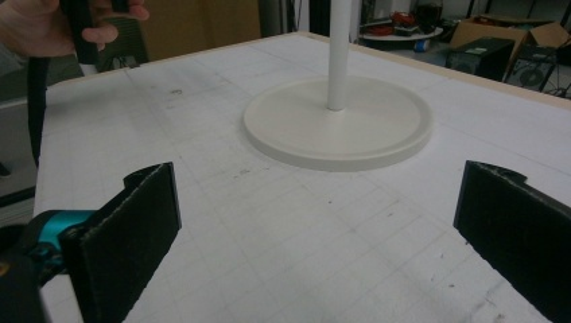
point (244, 73) depth (from camera) = 49.0 cm
sensor-to-point (461, 225) distance = 9.2 cm
depth at point (523, 256) = 7.0 cm
depth margin point (198, 46) over point (164, 303) = 160.4 cm
depth reading for point (179, 98) = 41.5 cm
